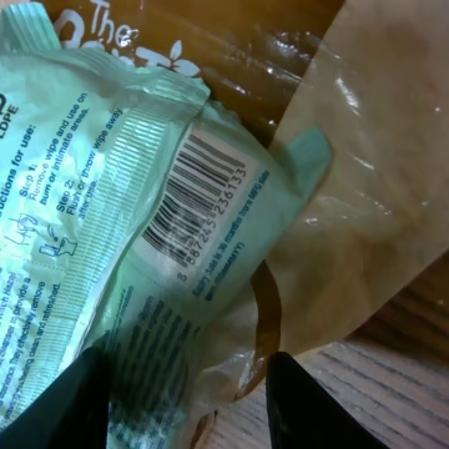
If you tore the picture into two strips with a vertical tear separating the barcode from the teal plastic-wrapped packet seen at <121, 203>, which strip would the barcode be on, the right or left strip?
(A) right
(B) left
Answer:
(A) right
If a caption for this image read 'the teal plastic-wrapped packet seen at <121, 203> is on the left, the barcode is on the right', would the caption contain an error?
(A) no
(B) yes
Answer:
(A) no
